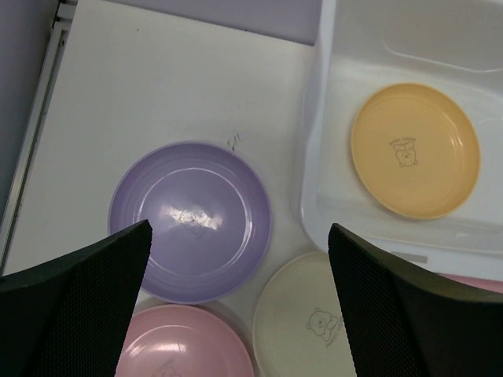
**Which way should the pink plate at <174, 341> be pushed to move it toward the nearest side edge of the photo, right or left?
[A] right
[B] left**
[B] left

**Which half of the photo should I crop off to remove the part of the glossy white plastic bin at <374, 45>, left or right?
[A] right
[B] left**
[A] right

